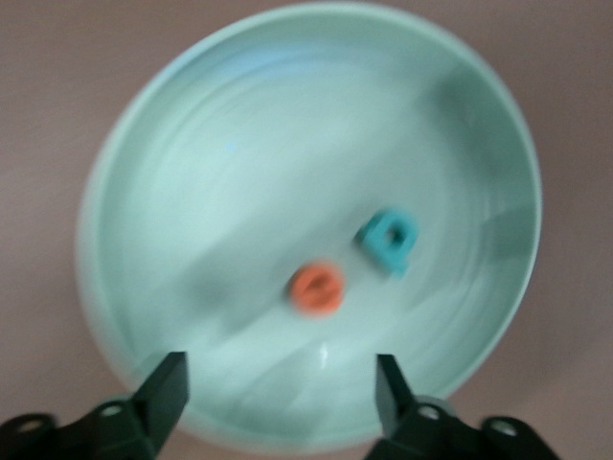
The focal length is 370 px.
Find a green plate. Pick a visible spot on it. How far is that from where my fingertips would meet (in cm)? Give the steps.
Where the fingertips would meet: pixel (284, 366), depth: about 16.4 cm
Green plate: pixel (192, 144), depth: about 14.9 cm
Ahead = object depth - fingertip depth = 14.9 - 16.4 = -1.5 cm
Right of the fingertips: about -3.6 cm
Down from the fingertips: about -9.5 cm
Straight-line distance = sqrt(ahead^2 + right^2 + down^2) = sqrt((-1.5)^2 + (-3.6)^2 + (-9.5)^2) = 10.3 cm
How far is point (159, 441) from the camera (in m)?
0.124
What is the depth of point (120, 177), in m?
0.139
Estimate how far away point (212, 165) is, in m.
0.156
